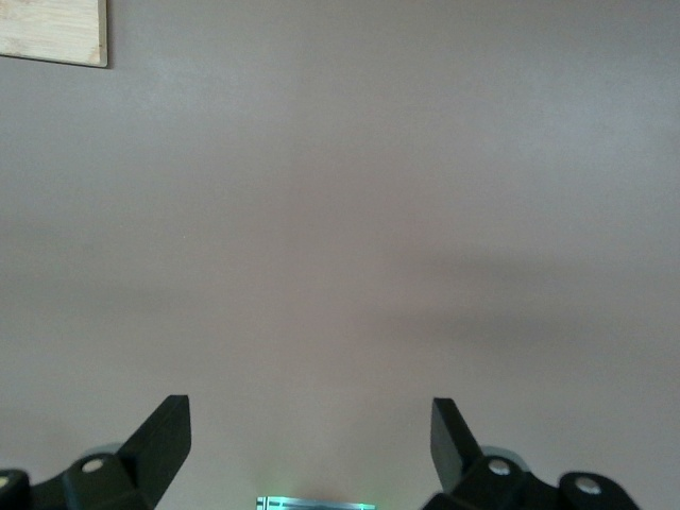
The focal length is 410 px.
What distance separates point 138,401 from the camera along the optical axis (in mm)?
614

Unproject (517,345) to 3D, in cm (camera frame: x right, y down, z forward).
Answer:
(25.0, 12.7, 58.5)

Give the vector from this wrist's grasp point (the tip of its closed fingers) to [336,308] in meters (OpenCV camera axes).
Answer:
(0.002, 0.013, 0.411)

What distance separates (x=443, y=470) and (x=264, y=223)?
0.455m

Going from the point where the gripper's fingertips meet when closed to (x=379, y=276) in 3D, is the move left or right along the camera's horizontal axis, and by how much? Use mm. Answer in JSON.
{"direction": "right", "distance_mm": 61}

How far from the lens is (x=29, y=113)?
1.688ft

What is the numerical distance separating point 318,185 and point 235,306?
0.205m

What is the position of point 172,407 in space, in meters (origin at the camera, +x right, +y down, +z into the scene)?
(-0.057, 0.051, 0.138)

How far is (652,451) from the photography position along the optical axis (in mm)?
620

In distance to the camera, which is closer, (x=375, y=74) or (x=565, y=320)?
(x=375, y=74)

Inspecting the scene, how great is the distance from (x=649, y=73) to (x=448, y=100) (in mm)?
246

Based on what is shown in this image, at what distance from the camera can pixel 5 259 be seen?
56.1 centimetres

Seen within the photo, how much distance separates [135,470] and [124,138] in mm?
510

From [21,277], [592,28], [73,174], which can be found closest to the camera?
[592,28]

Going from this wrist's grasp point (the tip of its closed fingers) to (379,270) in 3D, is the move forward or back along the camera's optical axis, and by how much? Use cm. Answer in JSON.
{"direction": "forward", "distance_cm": 39.8}

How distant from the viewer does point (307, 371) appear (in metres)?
0.599

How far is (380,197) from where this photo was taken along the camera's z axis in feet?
1.764

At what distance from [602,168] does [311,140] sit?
1.236 ft

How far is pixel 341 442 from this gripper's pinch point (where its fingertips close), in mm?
515

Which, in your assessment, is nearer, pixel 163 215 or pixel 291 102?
pixel 291 102

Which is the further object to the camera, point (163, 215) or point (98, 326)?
point (98, 326)

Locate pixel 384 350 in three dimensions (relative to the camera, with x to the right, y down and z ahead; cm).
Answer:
(5.9, 13.4, 58.9)

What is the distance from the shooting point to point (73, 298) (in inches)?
22.63

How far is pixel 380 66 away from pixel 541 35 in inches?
7.70

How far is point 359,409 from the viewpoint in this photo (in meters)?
0.613

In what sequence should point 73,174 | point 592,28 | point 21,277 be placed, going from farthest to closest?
point 21,277 → point 73,174 → point 592,28

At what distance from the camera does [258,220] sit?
54.6cm
